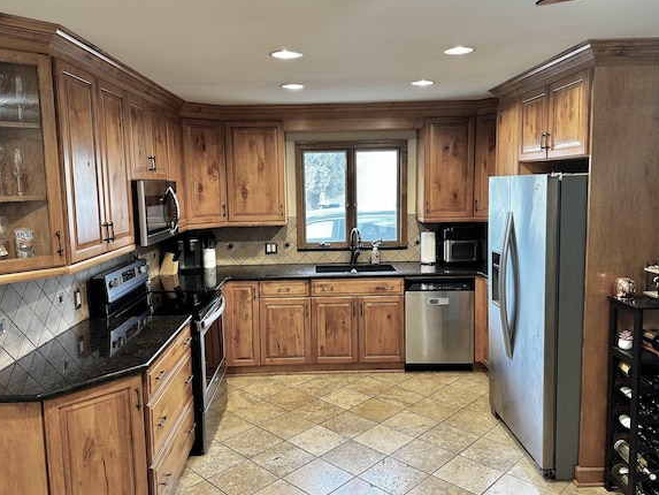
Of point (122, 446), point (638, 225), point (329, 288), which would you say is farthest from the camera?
point (329, 288)

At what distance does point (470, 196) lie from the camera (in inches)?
180

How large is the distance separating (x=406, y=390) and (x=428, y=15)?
294 centimetres

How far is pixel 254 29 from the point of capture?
216cm

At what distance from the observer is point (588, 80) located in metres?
2.63

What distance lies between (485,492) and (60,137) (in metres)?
2.77

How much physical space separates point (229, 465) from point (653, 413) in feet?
7.59

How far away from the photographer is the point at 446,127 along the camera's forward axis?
451cm

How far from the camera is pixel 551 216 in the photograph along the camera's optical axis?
267cm

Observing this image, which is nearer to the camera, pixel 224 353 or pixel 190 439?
pixel 190 439

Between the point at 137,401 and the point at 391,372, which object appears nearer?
the point at 137,401

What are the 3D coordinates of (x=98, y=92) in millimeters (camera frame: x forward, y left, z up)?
(2592, 1208, 809)

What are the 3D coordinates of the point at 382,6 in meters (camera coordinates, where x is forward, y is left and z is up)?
(1.91, -0.20, 0.92)

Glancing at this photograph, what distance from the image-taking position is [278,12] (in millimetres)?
1948

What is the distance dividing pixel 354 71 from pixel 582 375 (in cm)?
219

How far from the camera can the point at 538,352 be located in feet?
9.30

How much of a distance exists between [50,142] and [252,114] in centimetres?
247

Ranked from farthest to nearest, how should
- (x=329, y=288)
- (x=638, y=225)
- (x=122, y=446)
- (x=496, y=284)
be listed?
(x=329, y=288), (x=496, y=284), (x=638, y=225), (x=122, y=446)

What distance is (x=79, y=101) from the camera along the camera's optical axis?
239 centimetres

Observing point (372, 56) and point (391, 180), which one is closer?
point (372, 56)

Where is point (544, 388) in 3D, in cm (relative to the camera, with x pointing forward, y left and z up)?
(281, -118, -77)

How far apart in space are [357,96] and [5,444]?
3246 mm

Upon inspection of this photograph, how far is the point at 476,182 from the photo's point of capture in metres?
4.55
